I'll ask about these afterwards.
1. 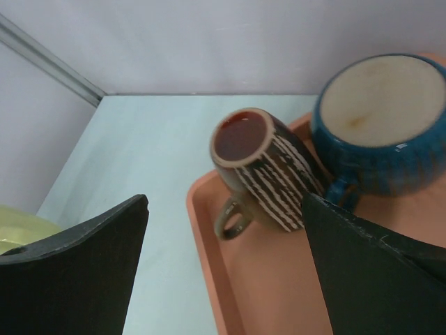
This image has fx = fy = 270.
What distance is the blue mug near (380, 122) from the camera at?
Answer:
~14.8 cm
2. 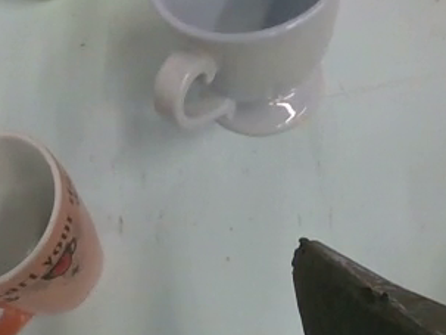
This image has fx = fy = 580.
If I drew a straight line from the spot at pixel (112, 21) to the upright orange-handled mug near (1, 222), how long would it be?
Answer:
~16.0 cm
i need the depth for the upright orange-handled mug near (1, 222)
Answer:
~25.3 cm
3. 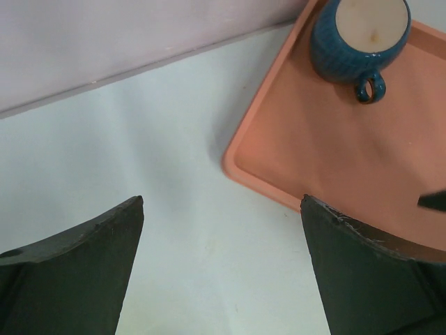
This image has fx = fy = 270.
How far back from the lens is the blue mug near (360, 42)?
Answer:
~23.3 cm
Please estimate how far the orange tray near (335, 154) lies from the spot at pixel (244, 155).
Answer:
~9.6 cm
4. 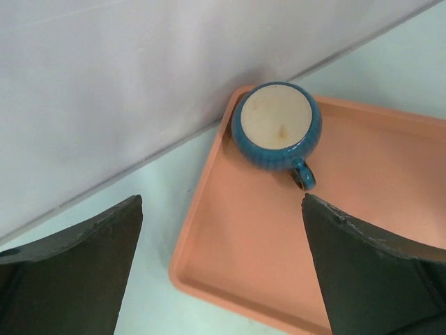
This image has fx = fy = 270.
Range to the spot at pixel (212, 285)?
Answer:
~26.7 cm
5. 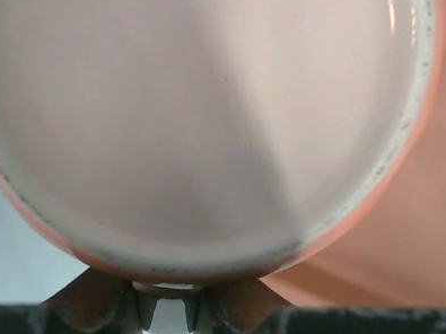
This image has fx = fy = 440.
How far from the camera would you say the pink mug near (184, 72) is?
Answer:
~7.1 cm
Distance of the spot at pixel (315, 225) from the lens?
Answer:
~7.9 cm
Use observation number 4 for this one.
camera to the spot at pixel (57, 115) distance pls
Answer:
~21.6 cm
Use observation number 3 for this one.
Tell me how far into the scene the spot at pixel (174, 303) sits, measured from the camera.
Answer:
~29.4 cm
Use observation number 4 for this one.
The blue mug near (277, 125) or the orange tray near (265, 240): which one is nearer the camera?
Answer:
the blue mug
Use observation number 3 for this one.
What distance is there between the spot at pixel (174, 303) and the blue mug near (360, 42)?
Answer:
~31.4 cm
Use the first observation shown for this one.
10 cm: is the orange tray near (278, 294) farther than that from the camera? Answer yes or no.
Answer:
yes
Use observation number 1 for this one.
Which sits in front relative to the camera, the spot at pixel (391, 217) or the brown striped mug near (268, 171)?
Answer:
the brown striped mug near (268, 171)
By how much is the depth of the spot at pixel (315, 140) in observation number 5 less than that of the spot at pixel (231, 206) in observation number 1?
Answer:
11.3 cm
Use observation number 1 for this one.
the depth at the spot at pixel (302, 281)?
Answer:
~19.2 cm
